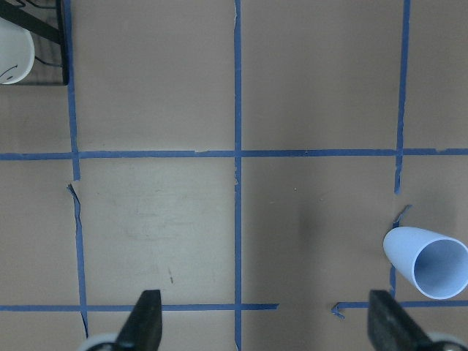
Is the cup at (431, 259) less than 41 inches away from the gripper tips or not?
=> yes
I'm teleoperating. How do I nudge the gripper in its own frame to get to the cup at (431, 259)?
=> right 10.4 inches, down 3.8 inches, forward 12.4 inches
